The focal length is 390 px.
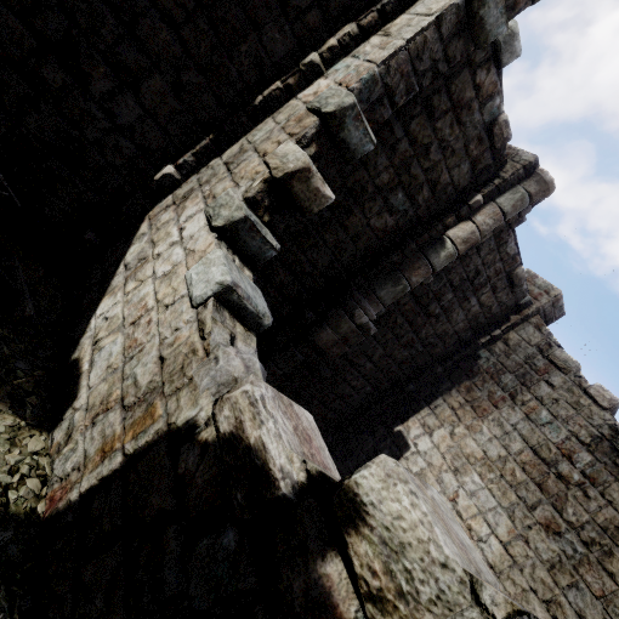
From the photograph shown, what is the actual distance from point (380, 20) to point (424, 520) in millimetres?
6358

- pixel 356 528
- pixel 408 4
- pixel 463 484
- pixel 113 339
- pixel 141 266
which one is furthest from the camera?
pixel 463 484

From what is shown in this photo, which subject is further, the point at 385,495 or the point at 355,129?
the point at 355,129

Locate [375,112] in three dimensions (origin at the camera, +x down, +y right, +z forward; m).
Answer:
(-2.75, 0.90, 5.41)

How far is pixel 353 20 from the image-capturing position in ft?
18.2

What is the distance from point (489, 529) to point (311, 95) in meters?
10.0

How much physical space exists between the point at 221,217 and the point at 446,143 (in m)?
5.27

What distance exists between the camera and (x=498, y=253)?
1011cm

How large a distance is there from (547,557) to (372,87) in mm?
9948

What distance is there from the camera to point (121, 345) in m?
4.05

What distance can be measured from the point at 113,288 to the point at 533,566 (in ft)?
33.2

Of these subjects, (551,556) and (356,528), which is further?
(551,556)

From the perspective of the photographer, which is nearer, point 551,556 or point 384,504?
point 384,504

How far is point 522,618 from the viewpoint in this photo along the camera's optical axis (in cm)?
158

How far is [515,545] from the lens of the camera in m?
9.12

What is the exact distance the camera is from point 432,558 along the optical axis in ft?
5.81

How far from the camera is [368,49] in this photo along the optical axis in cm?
544

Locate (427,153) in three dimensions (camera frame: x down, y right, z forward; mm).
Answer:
(-3021, 2255, 7586)

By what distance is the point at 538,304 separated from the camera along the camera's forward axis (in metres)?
11.7

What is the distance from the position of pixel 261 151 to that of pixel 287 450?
4.12 m

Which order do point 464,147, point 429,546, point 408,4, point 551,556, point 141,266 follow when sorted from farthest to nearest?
point 551,556 → point 464,147 → point 408,4 → point 141,266 → point 429,546

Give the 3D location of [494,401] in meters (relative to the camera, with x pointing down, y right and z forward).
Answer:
(2.49, 5.01, 11.02)

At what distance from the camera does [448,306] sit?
35.2ft
